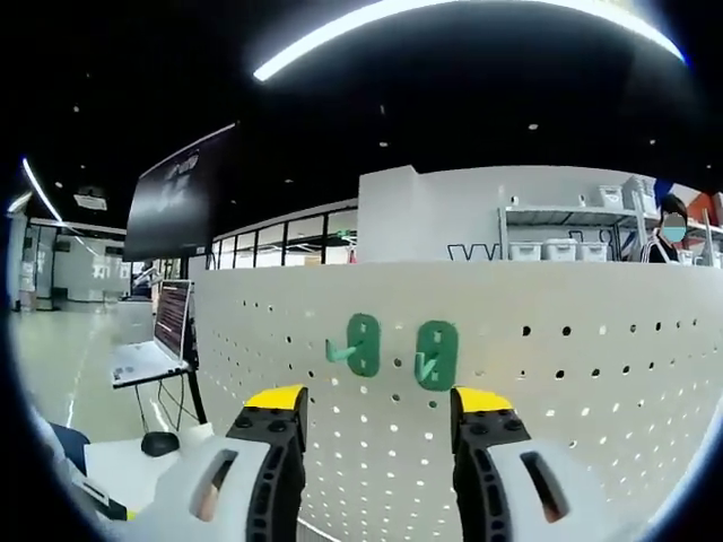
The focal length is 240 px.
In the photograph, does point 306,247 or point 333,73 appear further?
point 306,247

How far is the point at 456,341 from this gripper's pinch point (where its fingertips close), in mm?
40

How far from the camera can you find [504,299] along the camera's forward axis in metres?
0.119

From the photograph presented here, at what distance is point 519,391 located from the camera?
11.0 cm

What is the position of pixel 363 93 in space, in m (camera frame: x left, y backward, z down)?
(0.115, -1.719, -1.701)

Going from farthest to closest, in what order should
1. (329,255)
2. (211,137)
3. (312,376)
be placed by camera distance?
(329,255) > (211,137) > (312,376)

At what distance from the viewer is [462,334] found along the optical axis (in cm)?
13.0

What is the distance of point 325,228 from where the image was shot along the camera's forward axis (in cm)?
389.5

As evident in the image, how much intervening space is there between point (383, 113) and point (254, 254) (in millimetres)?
3920

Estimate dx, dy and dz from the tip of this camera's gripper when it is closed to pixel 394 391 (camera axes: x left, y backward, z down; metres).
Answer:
(-0.002, -0.020, 0.021)

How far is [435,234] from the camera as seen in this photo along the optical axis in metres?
2.606

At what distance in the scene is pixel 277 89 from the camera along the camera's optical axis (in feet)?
5.083

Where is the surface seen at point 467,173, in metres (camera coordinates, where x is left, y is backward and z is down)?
(-1.075, -2.481, -1.230)

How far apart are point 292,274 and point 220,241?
6.388m

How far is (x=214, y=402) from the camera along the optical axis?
29.2cm

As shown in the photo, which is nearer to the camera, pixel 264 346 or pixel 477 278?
pixel 477 278

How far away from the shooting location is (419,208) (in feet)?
8.848

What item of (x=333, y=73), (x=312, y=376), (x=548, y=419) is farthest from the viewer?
(x=333, y=73)

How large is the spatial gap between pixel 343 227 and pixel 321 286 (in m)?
3.674

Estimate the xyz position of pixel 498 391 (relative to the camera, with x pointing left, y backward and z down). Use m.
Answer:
(-0.072, -0.116, 0.067)

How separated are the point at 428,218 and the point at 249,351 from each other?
2.642 metres

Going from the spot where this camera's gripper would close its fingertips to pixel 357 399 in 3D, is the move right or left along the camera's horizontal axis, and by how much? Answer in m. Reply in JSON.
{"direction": "left", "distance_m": 0.025}

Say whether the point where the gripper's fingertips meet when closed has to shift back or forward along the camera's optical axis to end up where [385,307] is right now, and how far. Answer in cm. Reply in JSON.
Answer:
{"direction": "forward", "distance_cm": 2.6}

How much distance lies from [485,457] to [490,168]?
2.952m

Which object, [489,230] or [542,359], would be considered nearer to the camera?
[542,359]

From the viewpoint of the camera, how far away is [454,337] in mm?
131

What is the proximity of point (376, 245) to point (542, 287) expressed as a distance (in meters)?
2.703
